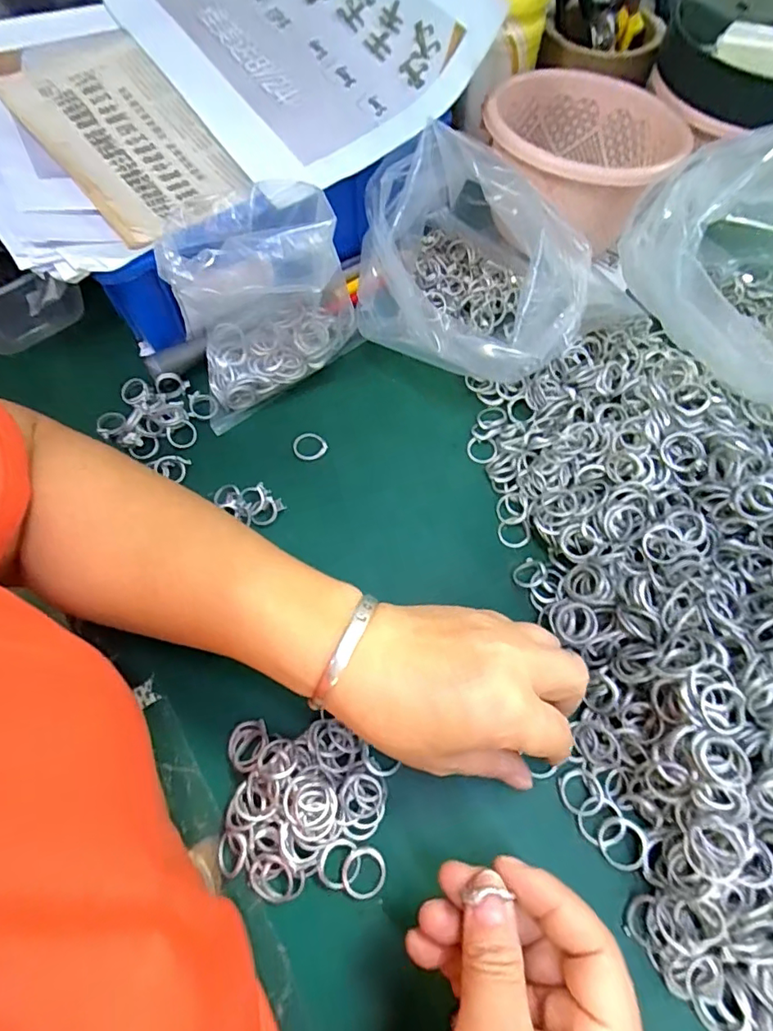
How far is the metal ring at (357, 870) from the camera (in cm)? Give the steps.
Endpoints: (363, 846), (363, 900)
Actual size ≈ 2.7 cm
Size in pixels = 900 − 846 = 54 px
Focal length ≈ 530 px
Depth = focal length × actual size / size in pixels = 530 × 2.7 / 54 = 26.5 cm
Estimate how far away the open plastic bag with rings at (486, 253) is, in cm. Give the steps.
Endpoints: (460, 132), (460, 375)
Actual size ≈ 17.2 cm
Size in pixels = 375 − 132 = 243 px
Depth = focal length × actual size / size in pixels = 530 × 17.2 / 243 = 37.5 cm
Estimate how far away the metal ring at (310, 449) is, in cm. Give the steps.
Endpoints: (291, 447), (328, 447)
Actual size ≈ 2.5 cm
Size in pixels = 328 − 291 = 37 px
Depth = focal length × actual size / size in pixels = 530 × 2.5 / 37 = 35.8 cm
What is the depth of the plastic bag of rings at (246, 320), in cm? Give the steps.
Endpoints: (230, 202), (294, 387)
Actual size ≈ 13.1 cm
Size in pixels = √((294 − 230)² + (387 − 202)²) = 196 px
Depth = focal length × actual size / size in pixels = 530 × 13.1 / 196 = 35.4 cm
